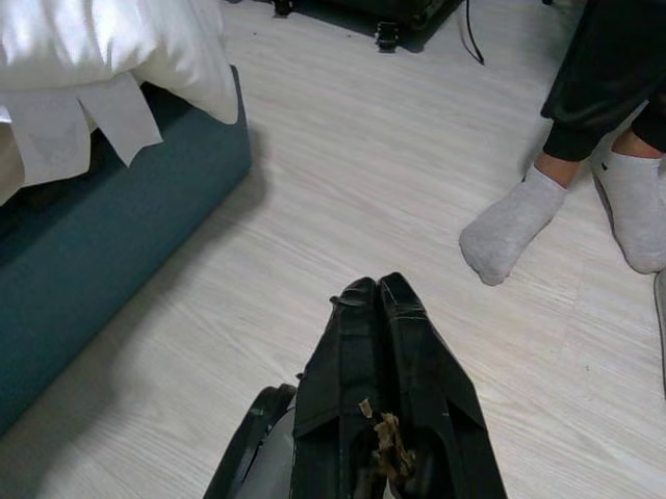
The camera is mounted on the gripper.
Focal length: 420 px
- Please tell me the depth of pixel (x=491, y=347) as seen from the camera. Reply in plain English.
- The estimated depth of pixel (x=491, y=347) from the camera is 558 millimeters.
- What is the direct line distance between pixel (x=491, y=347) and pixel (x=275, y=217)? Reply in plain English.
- distance from pixel (x=491, y=347) to pixel (x=275, y=217) is roughly 375 millimeters
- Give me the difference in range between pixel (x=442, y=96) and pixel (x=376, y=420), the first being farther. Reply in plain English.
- Relative to the camera, pixel (x=442, y=96) is deeper than pixel (x=376, y=420) by 786 millimeters.
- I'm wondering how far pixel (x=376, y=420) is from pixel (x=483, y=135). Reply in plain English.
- Measured in 3D, the distance from pixel (x=483, y=135) to pixel (x=376, y=420) is 808 millimeters.
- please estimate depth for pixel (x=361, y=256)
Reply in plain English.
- Relative to the camera, pixel (x=361, y=256) sits at a depth of 643 millimeters.
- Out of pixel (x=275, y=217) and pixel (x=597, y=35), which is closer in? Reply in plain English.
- Comparing how far pixel (x=275, y=217) and pixel (x=597, y=35) are from the camera, the nearer is pixel (x=597, y=35).
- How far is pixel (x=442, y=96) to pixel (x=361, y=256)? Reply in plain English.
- The distance of pixel (x=442, y=96) from pixel (x=361, y=256) is about 418 millimeters.
